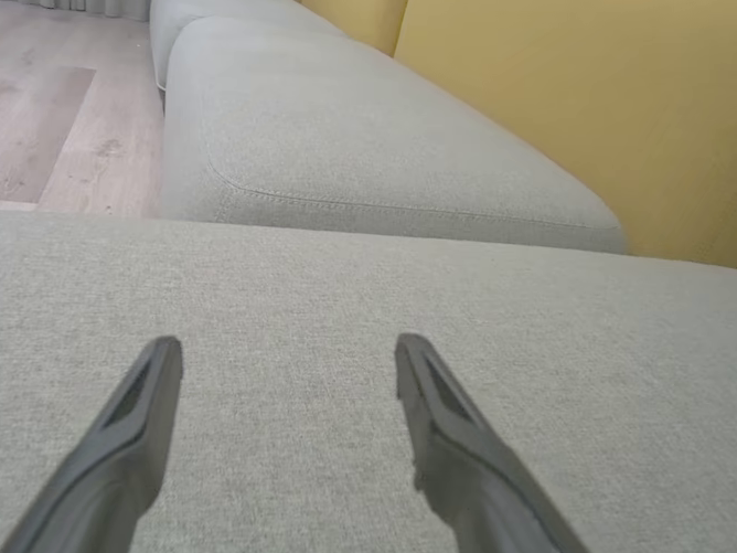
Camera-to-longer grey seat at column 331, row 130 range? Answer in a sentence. In camera coordinates, the longer grey seat at column 331, row 130 has a depth of 663 millimetres.
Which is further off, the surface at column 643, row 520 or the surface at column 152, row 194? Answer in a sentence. Depth comparison of the surface at column 643, row 520 and the surface at column 152, row 194: the farther is the surface at column 152, row 194.
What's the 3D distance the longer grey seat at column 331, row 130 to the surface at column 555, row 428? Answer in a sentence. The estimated distance from the surface at column 555, row 428 to the longer grey seat at column 331, row 130 is 495 millimetres.
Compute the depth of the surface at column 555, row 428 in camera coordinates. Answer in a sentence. The camera sees the surface at column 555, row 428 at a depth of 252 millimetres.
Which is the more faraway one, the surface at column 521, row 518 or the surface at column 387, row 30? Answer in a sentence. Between the surface at column 521, row 518 and the surface at column 387, row 30, the greater distance from the camera belongs to the surface at column 387, row 30.
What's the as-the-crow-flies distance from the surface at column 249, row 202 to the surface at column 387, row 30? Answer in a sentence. The surface at column 249, row 202 and the surface at column 387, row 30 sit about 1281 millimetres from each other.
